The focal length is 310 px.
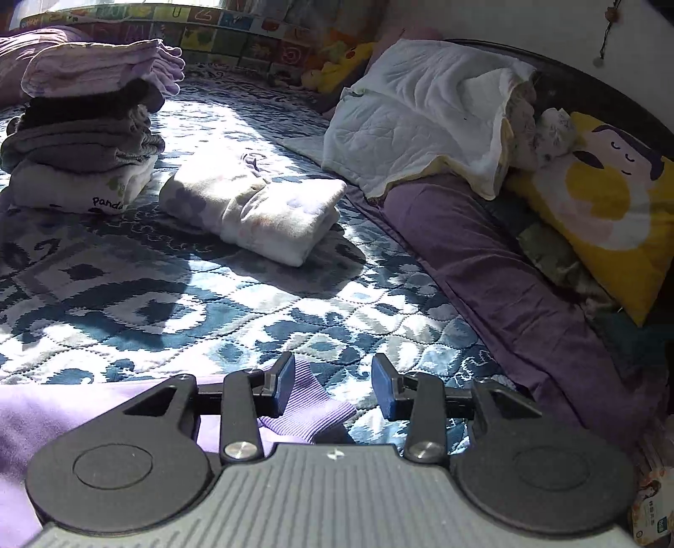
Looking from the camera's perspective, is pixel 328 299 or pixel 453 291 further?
pixel 453 291

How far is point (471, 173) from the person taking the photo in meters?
0.499

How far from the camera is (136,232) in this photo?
30.8cm

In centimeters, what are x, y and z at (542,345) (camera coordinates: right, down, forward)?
(27.1, 7.9, 33.3)

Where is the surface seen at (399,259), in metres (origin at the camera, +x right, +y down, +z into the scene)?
(0.100, -0.036, 0.455)

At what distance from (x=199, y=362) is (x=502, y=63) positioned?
820mm

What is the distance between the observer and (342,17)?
1.243 meters

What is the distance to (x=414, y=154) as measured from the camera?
58.8 centimetres

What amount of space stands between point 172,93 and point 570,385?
2.219 ft

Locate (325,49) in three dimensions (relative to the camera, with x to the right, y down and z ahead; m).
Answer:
(-0.035, -1.272, 1.355)

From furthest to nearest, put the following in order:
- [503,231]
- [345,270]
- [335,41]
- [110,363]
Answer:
[335,41]
[503,231]
[345,270]
[110,363]

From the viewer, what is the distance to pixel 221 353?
23.5cm

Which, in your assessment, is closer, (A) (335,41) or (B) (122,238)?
(B) (122,238)

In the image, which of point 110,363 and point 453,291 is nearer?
point 110,363

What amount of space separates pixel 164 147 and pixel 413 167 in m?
0.442

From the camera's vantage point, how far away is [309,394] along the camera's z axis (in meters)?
0.213

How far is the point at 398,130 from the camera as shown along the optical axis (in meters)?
0.605

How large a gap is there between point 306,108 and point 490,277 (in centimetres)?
113.8

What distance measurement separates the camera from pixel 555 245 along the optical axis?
1.401ft

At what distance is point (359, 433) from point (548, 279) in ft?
1.307

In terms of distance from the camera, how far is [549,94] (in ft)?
1.801

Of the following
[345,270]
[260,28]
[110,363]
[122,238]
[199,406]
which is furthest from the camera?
[260,28]

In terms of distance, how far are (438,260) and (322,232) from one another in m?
0.182
